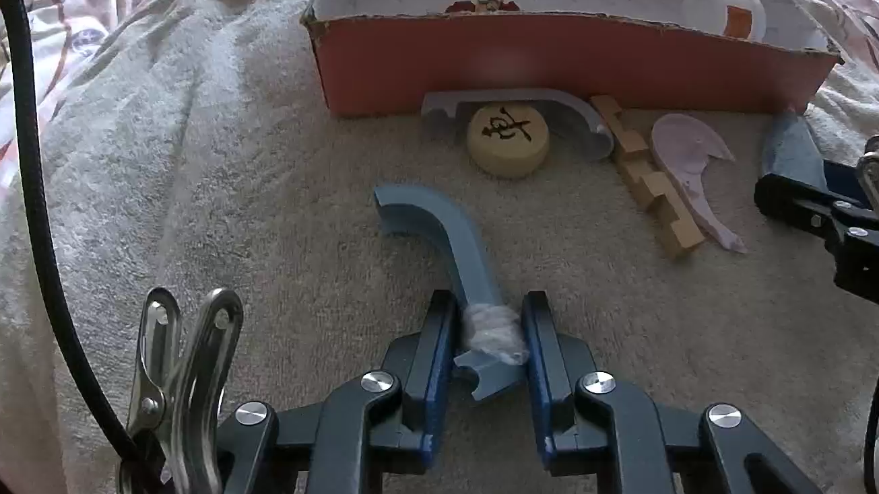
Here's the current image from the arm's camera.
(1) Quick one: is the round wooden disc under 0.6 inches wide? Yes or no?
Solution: no
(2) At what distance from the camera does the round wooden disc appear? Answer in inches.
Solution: 5.9
